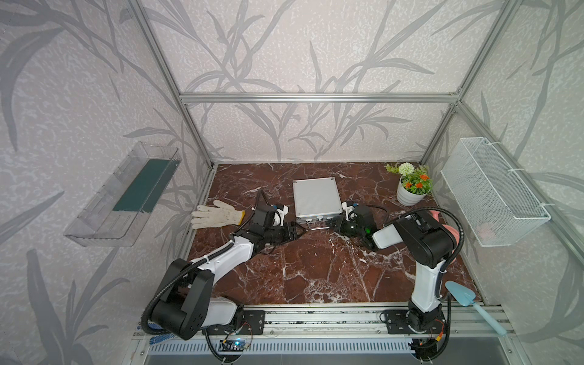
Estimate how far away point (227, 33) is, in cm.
79.5
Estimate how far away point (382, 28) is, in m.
0.786
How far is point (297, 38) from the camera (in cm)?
80.8
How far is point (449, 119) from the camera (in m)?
1.025
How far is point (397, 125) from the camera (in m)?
1.105
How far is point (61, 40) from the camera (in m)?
0.520
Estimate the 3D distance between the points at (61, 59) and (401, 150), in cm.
129.7
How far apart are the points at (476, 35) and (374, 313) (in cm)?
105.2
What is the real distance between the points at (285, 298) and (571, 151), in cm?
93.9
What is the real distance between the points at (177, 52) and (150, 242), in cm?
70.9
